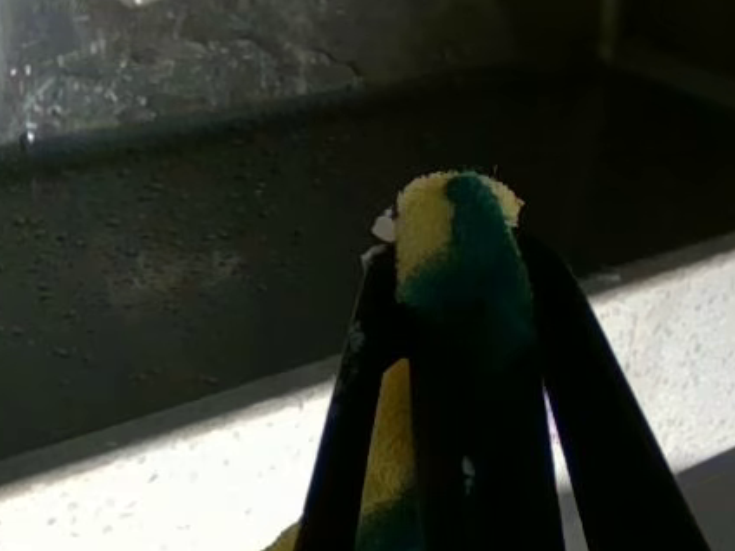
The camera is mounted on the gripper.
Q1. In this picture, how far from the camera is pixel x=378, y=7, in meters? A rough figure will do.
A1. Estimated at 0.58 m.

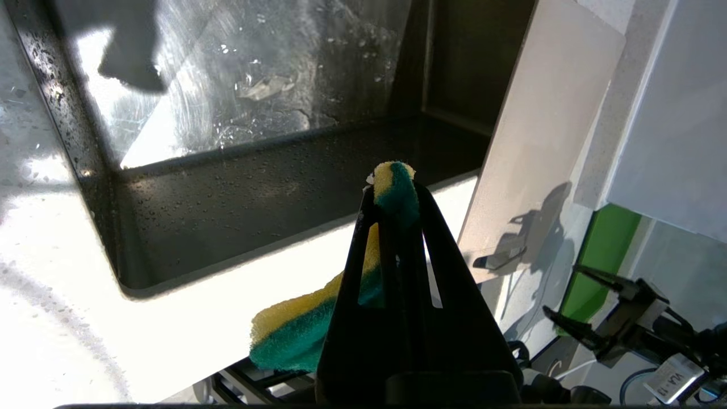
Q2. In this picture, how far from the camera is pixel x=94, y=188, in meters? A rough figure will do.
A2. Estimated at 0.27 m.

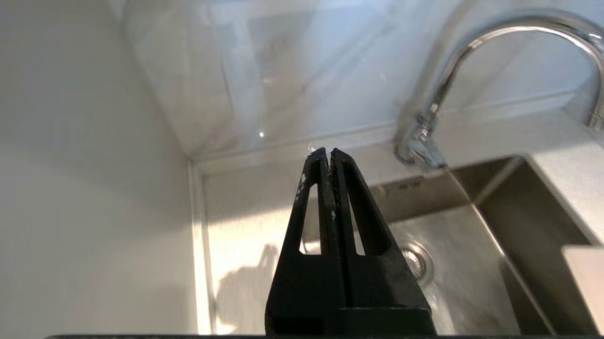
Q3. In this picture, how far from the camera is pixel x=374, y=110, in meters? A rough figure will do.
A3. Estimated at 0.58 m.

